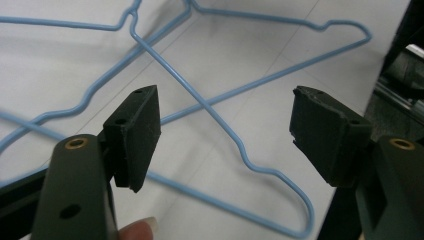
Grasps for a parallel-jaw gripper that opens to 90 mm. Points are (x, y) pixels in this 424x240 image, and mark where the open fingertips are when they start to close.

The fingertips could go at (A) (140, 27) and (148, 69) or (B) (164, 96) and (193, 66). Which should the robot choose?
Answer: B

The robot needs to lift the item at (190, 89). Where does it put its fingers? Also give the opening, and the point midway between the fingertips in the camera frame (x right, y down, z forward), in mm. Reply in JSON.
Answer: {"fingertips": [[120, 58], [165, 37]], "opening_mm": 48, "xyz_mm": [-64, -68, 202]}

